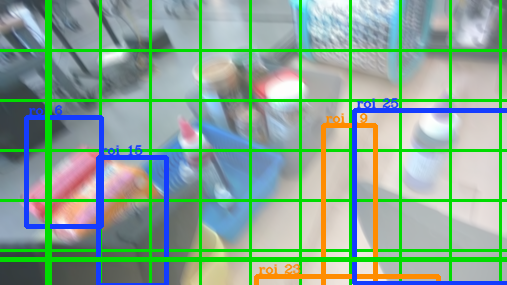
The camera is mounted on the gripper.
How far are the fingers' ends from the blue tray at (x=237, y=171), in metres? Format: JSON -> {"value_m": 0.261}
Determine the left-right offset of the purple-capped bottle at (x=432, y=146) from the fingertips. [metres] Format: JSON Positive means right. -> {"right_m": 0.152}
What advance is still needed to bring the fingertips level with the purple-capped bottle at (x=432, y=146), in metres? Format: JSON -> {"value_m": 0.123}
